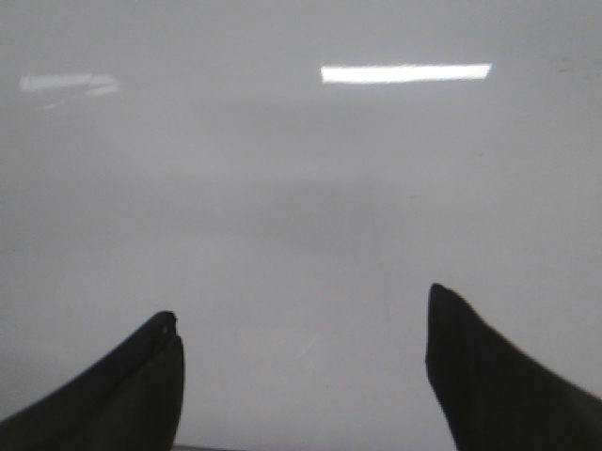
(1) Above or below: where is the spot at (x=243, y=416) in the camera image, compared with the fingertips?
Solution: In the camera image, the spot at (x=243, y=416) is below the fingertips.
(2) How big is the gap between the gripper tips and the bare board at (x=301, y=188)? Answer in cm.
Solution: The bare board at (x=301, y=188) is 24.0 cm away.
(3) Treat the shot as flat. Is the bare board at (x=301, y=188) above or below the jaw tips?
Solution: In the shot, the bare board at (x=301, y=188) is above the jaw tips.
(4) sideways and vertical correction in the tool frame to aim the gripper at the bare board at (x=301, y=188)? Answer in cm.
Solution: Move 0.2 cm to the left and 3.3 cm down.
